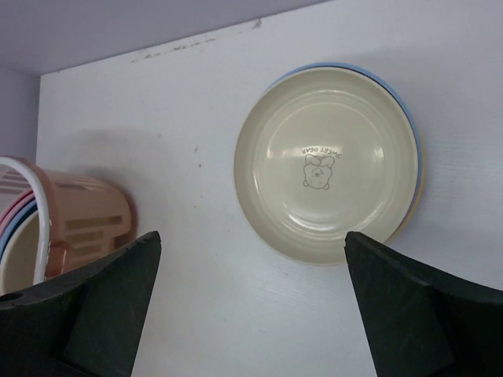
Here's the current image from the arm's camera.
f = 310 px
Should a planner that only sees the left half of the picture be able to grasp the blue plate seen at (30, 207)?
Answer: yes
If the gripper is at the image centre, which way, left or right, must it move in the image to get away from the blue plate seen at (30, 207)?
Answer: right
